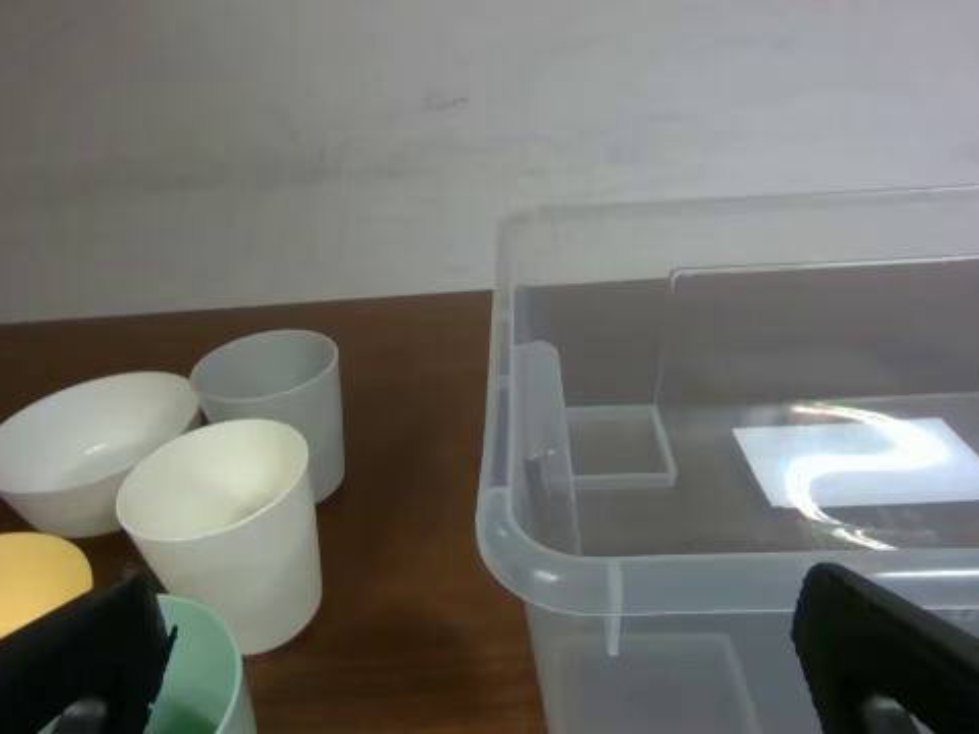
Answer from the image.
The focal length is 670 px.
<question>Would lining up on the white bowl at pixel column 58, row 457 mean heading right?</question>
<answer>no</answer>
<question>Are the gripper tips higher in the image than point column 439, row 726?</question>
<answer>yes</answer>
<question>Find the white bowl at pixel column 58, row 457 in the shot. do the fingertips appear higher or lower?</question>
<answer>lower</answer>
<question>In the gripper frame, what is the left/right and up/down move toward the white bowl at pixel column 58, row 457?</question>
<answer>left: 263 mm and down: 153 mm</answer>
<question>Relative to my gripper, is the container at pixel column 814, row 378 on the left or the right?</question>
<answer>right</answer>
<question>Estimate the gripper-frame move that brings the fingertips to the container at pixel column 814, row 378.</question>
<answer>right: 199 mm, down: 110 mm and forward: 289 mm</answer>
